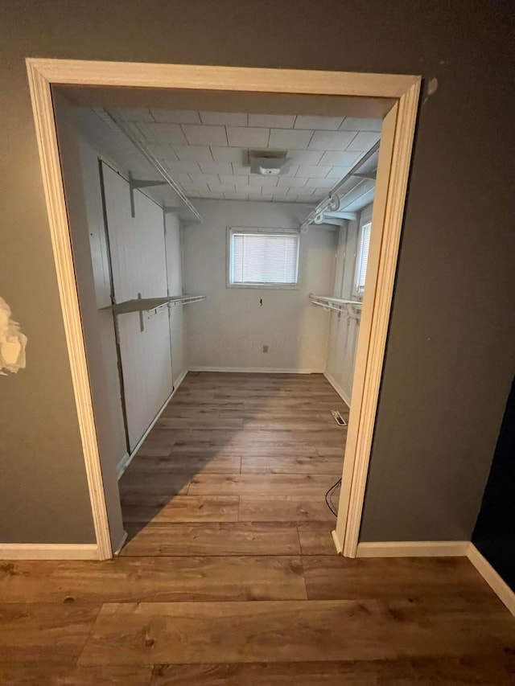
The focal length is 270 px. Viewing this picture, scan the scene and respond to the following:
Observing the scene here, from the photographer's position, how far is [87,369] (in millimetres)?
1150

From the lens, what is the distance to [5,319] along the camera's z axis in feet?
3.59

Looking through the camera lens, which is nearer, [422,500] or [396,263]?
[396,263]

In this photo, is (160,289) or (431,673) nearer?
(431,673)

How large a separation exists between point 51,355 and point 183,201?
2.02m

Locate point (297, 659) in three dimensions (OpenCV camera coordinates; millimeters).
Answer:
(155, 1231, 1041)

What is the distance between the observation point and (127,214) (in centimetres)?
209

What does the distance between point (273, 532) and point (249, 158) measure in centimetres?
278

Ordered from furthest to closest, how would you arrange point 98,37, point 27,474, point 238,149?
1. point 238,149
2. point 27,474
3. point 98,37

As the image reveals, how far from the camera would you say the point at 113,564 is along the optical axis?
1363 mm

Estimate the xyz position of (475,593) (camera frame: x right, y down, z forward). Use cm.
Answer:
(104, 119, 128)

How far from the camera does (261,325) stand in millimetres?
4113

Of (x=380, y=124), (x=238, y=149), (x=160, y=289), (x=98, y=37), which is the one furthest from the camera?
(x=160, y=289)

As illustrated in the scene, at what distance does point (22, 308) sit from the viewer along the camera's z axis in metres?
1.09

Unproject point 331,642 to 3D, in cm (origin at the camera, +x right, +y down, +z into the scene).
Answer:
(30, 123, 109)

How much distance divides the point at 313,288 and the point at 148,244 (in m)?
2.42

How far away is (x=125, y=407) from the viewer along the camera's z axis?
2.08 metres

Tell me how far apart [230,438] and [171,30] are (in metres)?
2.48

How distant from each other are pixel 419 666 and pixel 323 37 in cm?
231

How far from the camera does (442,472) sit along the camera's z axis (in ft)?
4.37

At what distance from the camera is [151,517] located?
1.64 metres

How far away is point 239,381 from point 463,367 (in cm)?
295

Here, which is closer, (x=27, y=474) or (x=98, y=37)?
(x=98, y=37)
